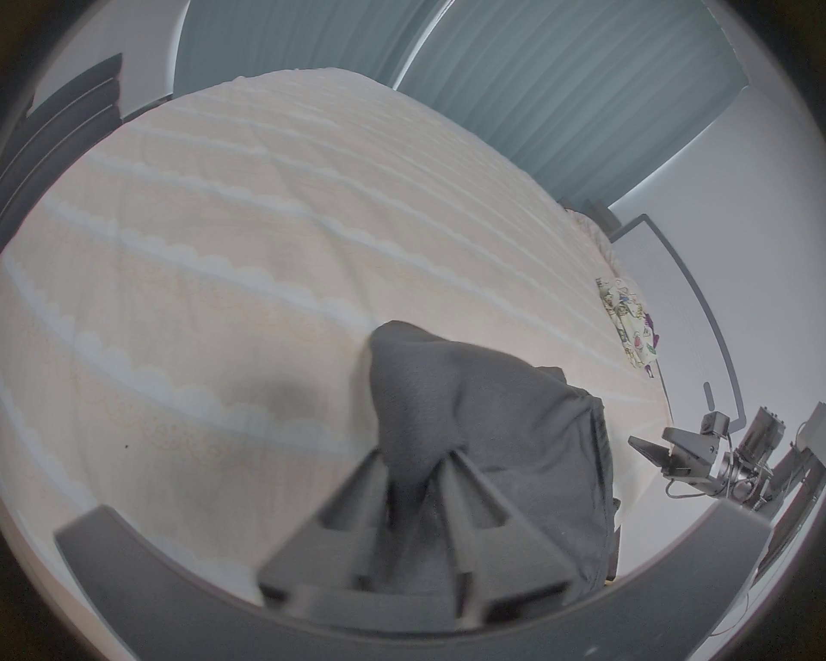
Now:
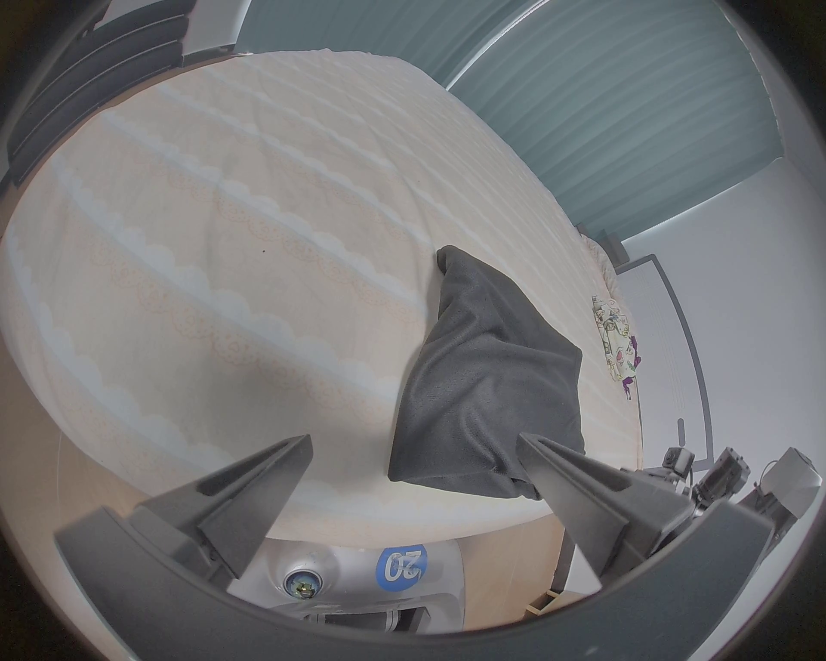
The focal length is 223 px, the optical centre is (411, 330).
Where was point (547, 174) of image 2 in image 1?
[518, 154]
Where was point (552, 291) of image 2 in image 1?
[557, 302]
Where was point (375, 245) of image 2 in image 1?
[273, 372]
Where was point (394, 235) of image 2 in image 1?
[305, 336]
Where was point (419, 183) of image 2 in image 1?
[349, 218]
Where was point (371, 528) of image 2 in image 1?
out of view
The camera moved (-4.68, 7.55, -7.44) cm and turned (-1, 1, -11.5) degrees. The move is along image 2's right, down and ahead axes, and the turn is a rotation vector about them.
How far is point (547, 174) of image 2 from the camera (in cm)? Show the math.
Match in image 1: (518, 154)
Lens distortion: too large to triangulate
Depth ≈ 120.0 cm
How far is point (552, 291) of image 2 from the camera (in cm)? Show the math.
Match in image 1: (557, 302)
Lens distortion: too large to triangulate
Depth ≈ 41.1 cm
